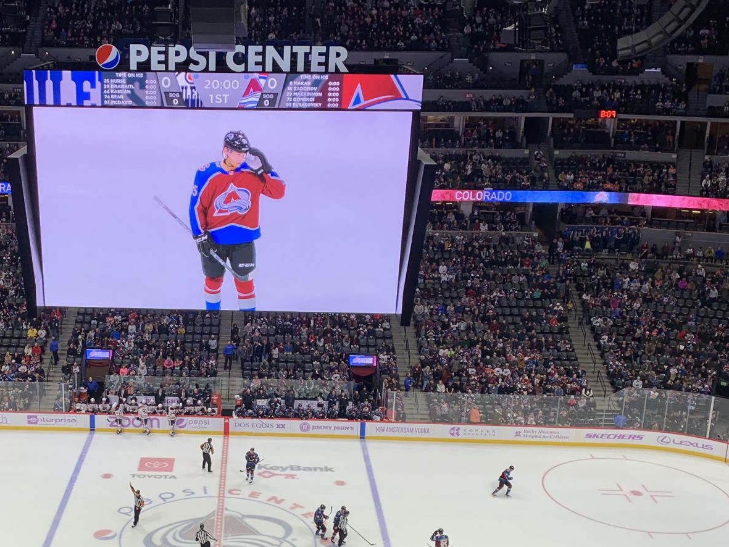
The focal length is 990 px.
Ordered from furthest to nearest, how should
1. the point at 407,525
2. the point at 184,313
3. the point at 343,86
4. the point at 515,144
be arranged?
1. the point at 515,144
2. the point at 184,313
3. the point at 343,86
4. the point at 407,525

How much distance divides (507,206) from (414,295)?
1210 cm

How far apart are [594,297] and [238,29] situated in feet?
55.7

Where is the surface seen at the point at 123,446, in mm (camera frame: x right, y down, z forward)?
(-7660, 5511, 30736)

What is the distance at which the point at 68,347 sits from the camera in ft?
117

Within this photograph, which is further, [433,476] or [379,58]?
[379,58]

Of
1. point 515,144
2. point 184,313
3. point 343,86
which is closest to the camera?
point 343,86

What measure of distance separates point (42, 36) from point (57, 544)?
1116 inches

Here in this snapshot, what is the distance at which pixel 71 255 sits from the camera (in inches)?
1232

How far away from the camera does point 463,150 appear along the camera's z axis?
43.7 meters

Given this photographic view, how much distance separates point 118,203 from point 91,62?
51.8ft

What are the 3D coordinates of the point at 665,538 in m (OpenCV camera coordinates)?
(7.46, 6.69, 25.75)

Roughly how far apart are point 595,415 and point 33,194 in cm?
1939

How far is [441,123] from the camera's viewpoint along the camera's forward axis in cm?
4722

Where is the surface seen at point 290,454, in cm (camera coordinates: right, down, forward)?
(-233, 570, 3094)

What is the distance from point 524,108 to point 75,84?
2133 centimetres

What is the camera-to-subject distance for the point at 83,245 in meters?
31.2

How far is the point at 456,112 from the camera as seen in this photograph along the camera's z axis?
44.6 meters

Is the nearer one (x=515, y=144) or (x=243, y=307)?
(x=243, y=307)

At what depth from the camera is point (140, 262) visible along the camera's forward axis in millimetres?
31487

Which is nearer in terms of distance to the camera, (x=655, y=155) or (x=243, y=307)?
(x=243, y=307)

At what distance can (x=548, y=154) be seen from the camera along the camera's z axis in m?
44.5

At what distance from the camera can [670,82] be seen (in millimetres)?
45739
